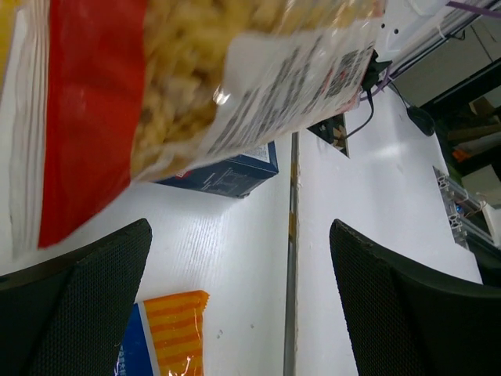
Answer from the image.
- the bag at (143, 89) lateral side vs the fingertips: left
- lateral correction for the box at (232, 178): left: 1.5 centimeters
